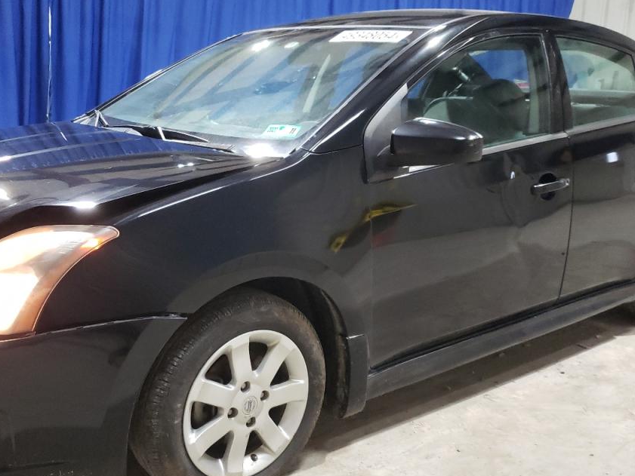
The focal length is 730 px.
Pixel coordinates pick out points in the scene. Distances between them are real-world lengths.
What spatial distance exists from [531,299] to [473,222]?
51 centimetres

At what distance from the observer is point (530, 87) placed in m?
2.69

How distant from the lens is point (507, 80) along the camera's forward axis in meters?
2.65

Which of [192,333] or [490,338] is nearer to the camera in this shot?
[192,333]

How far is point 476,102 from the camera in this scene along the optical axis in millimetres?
2541

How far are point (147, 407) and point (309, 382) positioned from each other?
1.68 feet

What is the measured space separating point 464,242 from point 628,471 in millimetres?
856

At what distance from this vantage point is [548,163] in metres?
2.61

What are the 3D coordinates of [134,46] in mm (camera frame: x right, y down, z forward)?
(-1353, -1420, 5310)

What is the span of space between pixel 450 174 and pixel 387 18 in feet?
2.35

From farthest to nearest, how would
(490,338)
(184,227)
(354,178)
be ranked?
(490,338), (354,178), (184,227)

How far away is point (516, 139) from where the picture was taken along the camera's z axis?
8.36ft

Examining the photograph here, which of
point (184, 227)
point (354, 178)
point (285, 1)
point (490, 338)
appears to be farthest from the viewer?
point (285, 1)

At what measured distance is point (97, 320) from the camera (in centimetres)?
163

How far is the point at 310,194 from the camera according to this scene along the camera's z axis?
1.99 m

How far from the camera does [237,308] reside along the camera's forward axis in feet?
6.19

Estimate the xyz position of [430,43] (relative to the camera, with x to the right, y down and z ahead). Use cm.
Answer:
(36, -62, 235)

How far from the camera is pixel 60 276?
1.59m

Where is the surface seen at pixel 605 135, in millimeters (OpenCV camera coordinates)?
(1084, -390, 2857)

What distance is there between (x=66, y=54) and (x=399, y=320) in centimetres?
355

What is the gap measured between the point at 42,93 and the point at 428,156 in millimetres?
3545

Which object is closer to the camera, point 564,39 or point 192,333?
point 192,333
